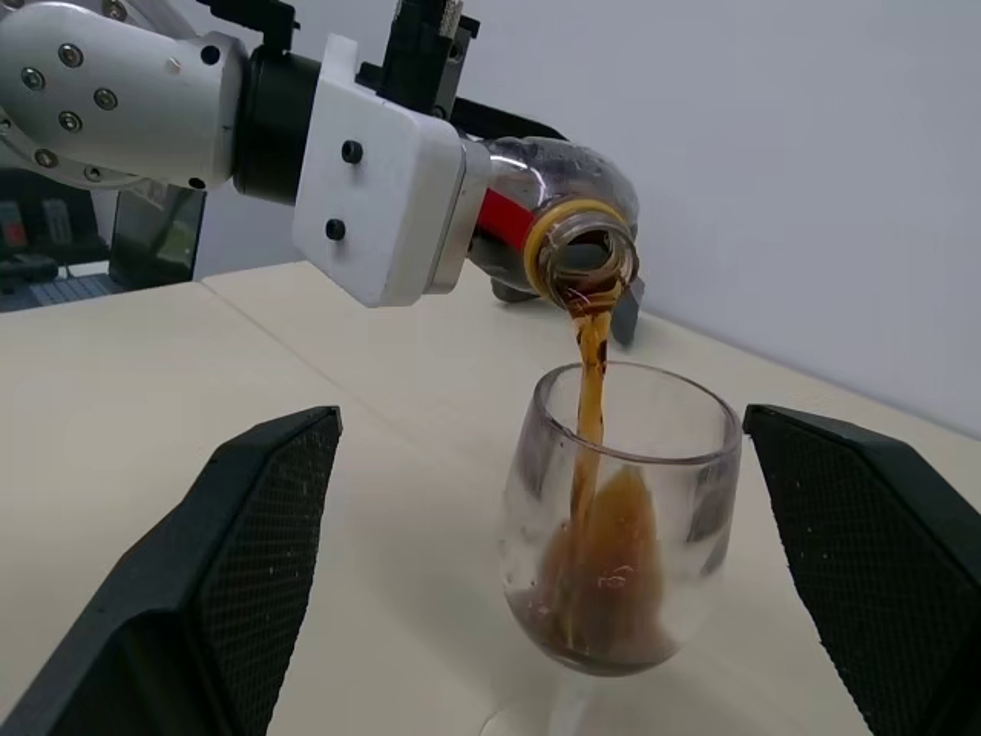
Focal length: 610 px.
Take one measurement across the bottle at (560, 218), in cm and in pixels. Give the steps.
Actual span ≈ 4.5 cm
Endpoints: (548, 297), (572, 144)
Span in pixels = √((572 − 548)² + (297 − 144)²) = 155 px
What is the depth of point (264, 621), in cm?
7.0
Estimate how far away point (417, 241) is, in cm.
15.2
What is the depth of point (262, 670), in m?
0.07
